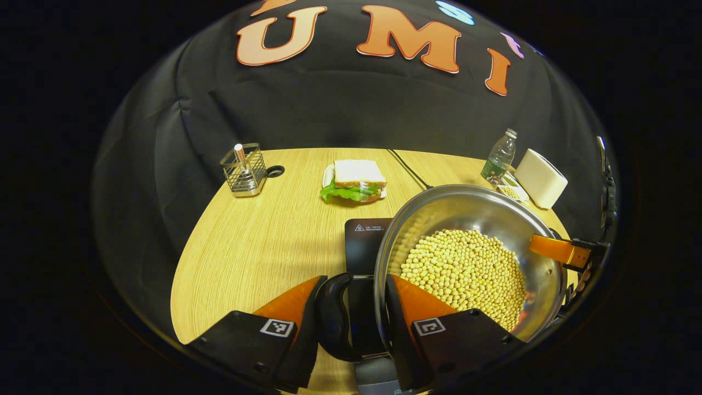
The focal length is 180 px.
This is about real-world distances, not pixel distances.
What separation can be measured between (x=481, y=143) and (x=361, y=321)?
0.747 metres

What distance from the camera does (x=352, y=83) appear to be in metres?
0.395

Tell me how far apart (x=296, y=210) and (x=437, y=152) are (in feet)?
1.818

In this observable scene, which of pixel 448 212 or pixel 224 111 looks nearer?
pixel 448 212

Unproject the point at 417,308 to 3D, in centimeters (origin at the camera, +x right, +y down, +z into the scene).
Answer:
(4.1, 7.4, 8.1)

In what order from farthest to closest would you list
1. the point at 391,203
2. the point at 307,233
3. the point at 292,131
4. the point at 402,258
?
the point at 292,131 > the point at 391,203 > the point at 307,233 > the point at 402,258

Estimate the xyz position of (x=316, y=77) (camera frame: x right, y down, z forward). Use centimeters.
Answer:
(-9.5, -39.6, 37.5)

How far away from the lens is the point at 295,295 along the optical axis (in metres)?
0.104

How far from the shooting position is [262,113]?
460mm

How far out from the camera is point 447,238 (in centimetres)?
20.1

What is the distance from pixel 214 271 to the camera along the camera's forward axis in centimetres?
19.6

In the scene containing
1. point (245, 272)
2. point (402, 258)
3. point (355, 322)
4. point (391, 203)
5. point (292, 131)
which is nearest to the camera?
point (355, 322)

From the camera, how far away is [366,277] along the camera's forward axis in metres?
0.168

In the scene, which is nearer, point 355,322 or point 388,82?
point 355,322

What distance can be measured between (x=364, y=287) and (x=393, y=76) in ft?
1.811

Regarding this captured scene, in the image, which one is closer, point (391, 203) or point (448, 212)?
point (448, 212)

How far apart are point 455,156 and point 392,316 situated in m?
0.702

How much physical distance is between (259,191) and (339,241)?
21.6 cm

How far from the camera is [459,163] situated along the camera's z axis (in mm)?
548

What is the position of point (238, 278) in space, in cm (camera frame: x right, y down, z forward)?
(-16.5, 13.4, 19.8)

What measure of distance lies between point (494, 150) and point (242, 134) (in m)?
0.793

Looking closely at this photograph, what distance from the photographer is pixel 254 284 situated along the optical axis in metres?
0.198

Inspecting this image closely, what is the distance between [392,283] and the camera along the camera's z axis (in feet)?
0.383
